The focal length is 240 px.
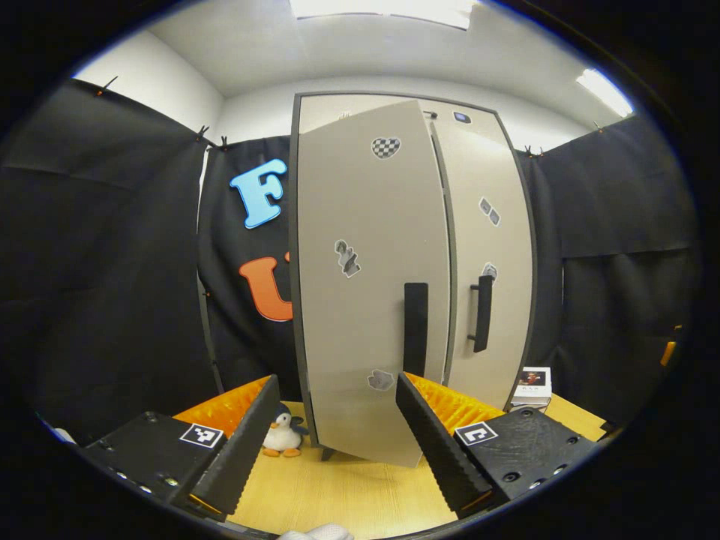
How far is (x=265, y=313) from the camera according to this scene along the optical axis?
1040mm

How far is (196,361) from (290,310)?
565 mm

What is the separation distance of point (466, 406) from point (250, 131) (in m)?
1.938

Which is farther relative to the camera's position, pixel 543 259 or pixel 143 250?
pixel 543 259

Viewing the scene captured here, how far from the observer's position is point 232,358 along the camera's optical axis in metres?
1.032

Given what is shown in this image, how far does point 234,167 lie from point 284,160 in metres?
0.276

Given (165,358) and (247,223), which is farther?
(247,223)

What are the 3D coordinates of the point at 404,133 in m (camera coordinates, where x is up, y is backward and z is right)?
(0.241, -0.315, 0.073)

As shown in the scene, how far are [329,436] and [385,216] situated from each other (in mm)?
566

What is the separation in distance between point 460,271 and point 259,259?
0.950 meters

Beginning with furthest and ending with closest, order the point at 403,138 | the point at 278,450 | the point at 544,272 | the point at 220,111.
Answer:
the point at 220,111 → the point at 544,272 → the point at 278,450 → the point at 403,138

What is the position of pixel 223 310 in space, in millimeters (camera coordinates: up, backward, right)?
(-223, -1003, -655)

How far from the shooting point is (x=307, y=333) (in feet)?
1.405

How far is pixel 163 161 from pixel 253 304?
869 millimetres

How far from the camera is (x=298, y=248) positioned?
425 millimetres

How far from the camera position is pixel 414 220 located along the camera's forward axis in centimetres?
32.7

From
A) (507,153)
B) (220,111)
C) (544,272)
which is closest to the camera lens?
(507,153)

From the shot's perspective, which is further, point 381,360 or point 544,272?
point 544,272

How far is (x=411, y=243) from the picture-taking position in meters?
0.332

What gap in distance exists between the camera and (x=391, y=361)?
1.169 ft

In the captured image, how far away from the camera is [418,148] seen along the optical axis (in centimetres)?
31.1

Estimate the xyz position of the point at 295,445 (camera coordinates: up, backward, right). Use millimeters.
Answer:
(-657, -563, -200)

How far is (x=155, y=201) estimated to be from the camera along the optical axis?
656 millimetres
